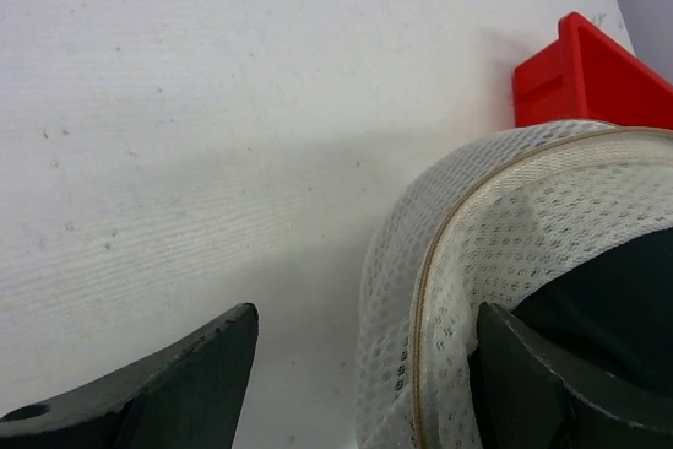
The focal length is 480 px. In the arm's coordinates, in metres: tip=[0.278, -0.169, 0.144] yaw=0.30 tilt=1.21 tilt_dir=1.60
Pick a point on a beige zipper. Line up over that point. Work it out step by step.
Beige zipper: pixel (423, 439)
Spot straight below the gripper: (373, 307)
Offset right in the picture ≈ 0.000 m
Offset up in the picture ≈ -0.035 m
Picture right, in the arm's axes = (cos(yaw), sin(yaw)) = (cos(0.30), sin(0.30)) = (0.955, 0.296)
Picture up, in the arm's axes = (-sin(yaw), cos(yaw)) = (-0.296, 0.955)
Move = offset right * picture right + offset up * picture up = 0.000 * (0.955, 0.296) + (-0.035) * (-0.296, 0.955) = (0.010, -0.033) m
New position = tip + move = (0.278, -0.169) + (0.010, -0.033) = (0.288, -0.202) m
Distance to move = sqrt(0.010^2 + (-0.033)^2) = 0.034 m
Lined up before the move (within 0.02 m)? 0.034 >= 0.02, so no
